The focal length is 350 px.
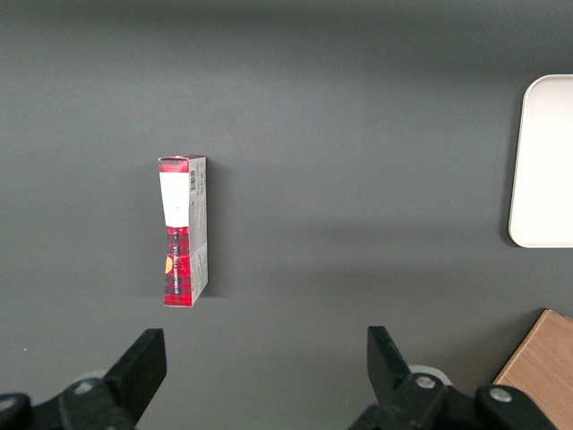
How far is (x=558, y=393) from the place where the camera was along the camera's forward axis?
20.04 inches

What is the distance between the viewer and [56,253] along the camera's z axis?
544mm

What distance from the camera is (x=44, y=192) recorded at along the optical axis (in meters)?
0.53

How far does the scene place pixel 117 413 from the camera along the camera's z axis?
0.277 ft

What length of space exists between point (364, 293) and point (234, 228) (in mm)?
236

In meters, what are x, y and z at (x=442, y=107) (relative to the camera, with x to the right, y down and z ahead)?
(0.228, -0.167, 0.512)

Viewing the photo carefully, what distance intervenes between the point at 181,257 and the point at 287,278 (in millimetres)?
182

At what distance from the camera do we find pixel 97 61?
0.49 meters

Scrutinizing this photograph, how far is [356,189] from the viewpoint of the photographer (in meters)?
0.53

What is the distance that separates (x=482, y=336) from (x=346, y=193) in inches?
13.38

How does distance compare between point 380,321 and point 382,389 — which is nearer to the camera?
point 382,389

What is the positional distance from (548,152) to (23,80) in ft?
2.57

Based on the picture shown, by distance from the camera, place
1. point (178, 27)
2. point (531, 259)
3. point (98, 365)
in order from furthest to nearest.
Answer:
point (98, 365)
point (531, 259)
point (178, 27)

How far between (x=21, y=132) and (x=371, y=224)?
54.2cm

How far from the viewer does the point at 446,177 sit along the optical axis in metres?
0.53

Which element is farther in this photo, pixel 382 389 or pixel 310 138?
pixel 310 138

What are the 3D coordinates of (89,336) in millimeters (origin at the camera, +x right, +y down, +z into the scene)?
(-330, 194, 572)

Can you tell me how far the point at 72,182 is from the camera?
52.4 centimetres

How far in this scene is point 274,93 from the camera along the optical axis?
1.661 feet

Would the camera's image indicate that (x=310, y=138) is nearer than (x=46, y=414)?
No

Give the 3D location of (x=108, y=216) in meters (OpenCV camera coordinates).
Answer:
(-0.279, -0.005, 0.536)

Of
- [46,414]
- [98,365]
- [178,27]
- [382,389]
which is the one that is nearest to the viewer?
[46,414]

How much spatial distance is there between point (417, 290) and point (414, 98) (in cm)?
30.1
